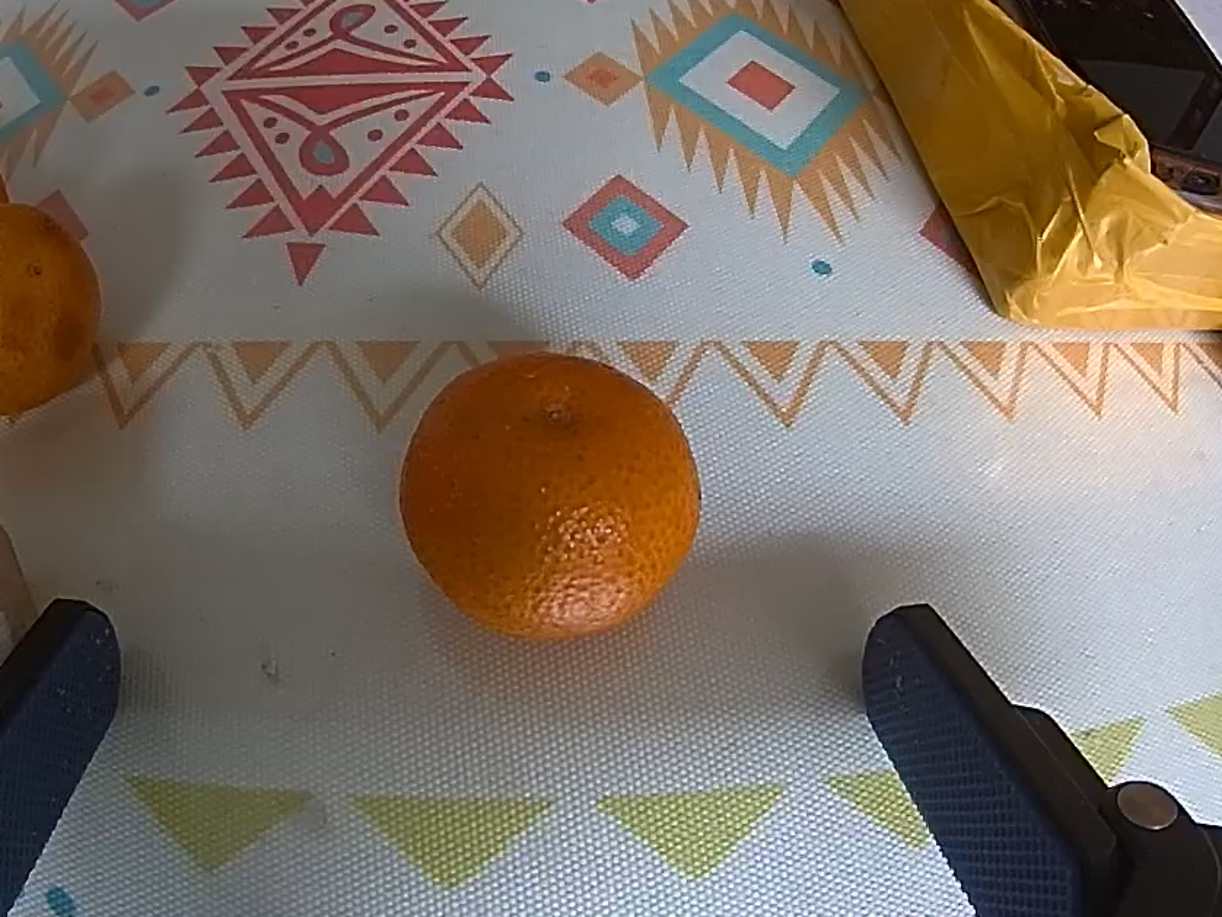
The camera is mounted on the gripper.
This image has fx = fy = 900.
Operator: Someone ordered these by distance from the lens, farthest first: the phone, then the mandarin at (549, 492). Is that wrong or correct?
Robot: Correct
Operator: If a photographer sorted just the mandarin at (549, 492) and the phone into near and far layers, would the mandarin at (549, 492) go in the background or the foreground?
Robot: The foreground
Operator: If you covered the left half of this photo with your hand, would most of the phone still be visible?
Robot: Yes
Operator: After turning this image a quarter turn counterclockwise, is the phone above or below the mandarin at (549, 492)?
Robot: Above
